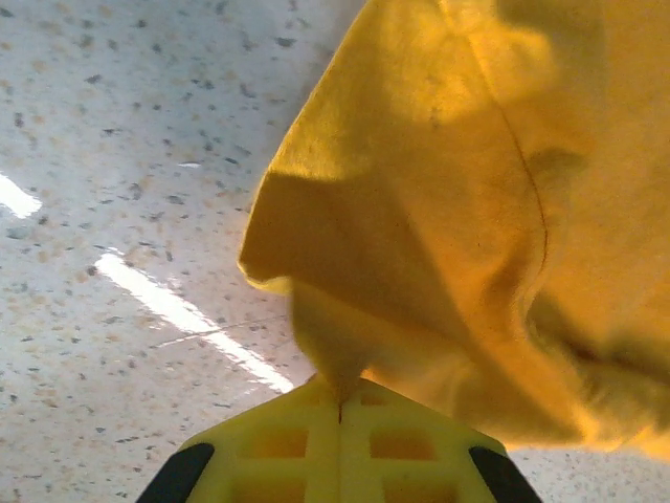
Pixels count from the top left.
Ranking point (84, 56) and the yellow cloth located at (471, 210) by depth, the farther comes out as the yellow cloth located at (471, 210).
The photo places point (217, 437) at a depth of 0.07 m.
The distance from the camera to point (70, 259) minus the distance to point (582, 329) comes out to -0.05 m.
